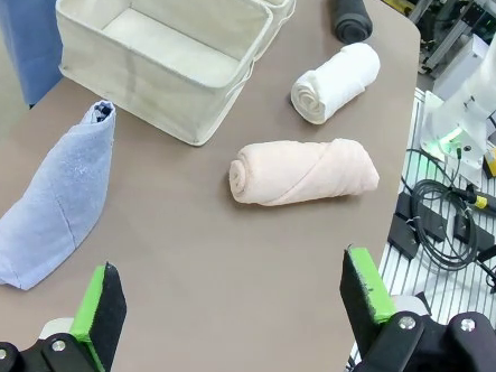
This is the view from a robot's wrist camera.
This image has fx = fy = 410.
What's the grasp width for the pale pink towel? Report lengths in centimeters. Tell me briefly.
Approximately 8.5 cm.
